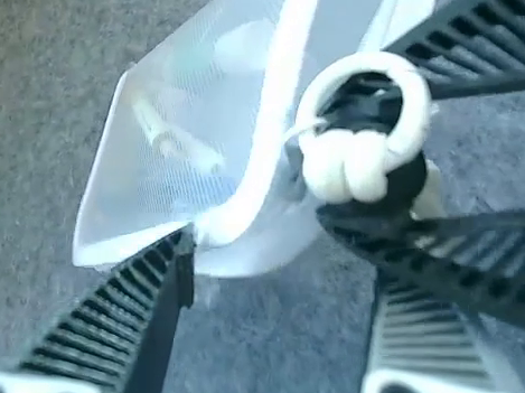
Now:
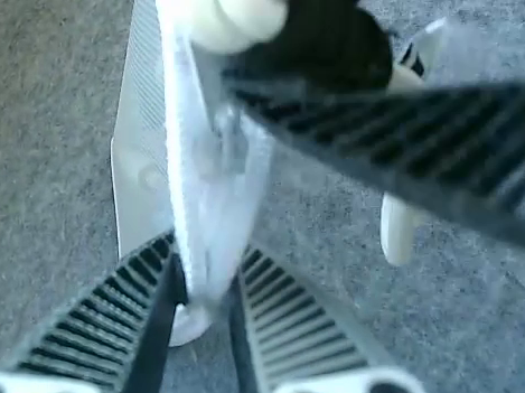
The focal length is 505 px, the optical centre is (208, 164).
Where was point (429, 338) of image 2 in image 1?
hidden
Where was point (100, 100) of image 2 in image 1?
[99, 50]
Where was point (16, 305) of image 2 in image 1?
[31, 247]
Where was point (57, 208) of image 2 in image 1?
[64, 156]
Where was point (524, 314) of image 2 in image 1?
hidden
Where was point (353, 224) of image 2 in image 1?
hidden
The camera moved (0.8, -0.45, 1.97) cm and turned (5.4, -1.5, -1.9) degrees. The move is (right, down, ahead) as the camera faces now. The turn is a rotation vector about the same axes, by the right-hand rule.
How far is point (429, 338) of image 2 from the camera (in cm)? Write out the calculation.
In image 1: hidden, so can't triangulate
Depth ≈ 22.4 cm
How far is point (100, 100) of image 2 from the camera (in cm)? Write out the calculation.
In image 1: (99, 50)
Lens distortion: small
Without the rotation = (99, 50) rotated by (-5.4, 1.5, 1.9) degrees = (117, 96)
Disparity in x = 117 - 100 = 17 px
Pixels from centre = 117 - 208 = -91 px
Depth = (focal length * move right - pixels from centre * move ahead) / disparity = (505 * 0.8 - (-91) * 1.97) / 17 = (404 - (-179.27)) / 17 = 583.27 / 17 = 34.3 cm
